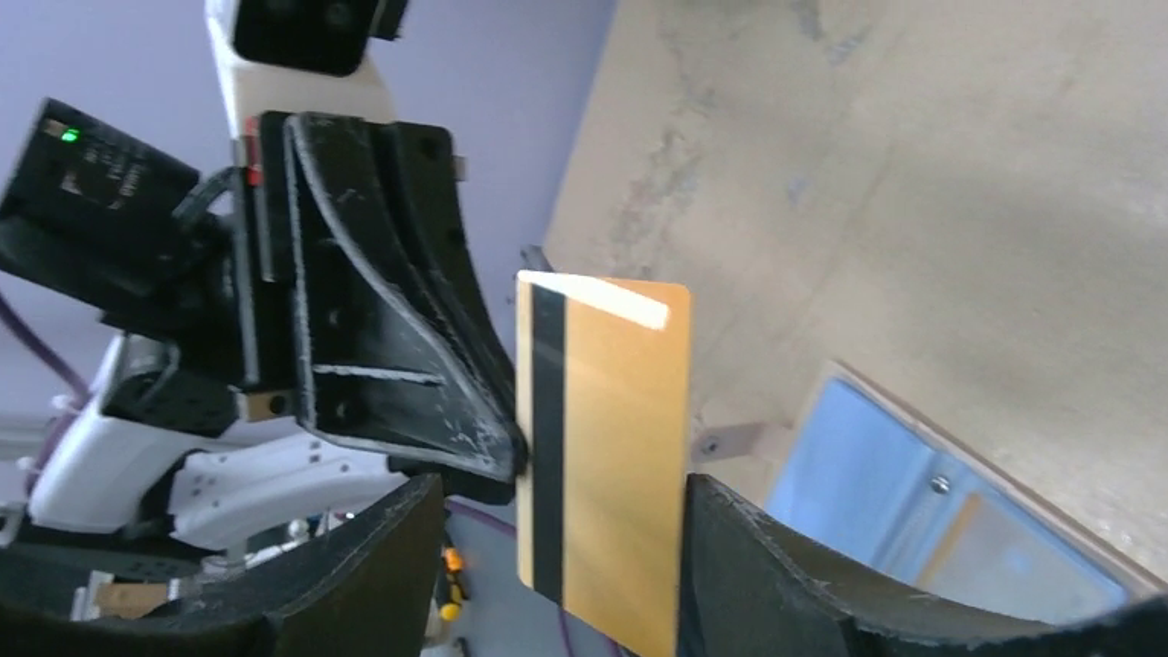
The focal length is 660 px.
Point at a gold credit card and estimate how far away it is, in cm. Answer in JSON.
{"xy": [603, 328], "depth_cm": 14.6}
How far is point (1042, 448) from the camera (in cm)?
22.0
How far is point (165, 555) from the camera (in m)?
0.468
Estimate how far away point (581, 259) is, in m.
0.598
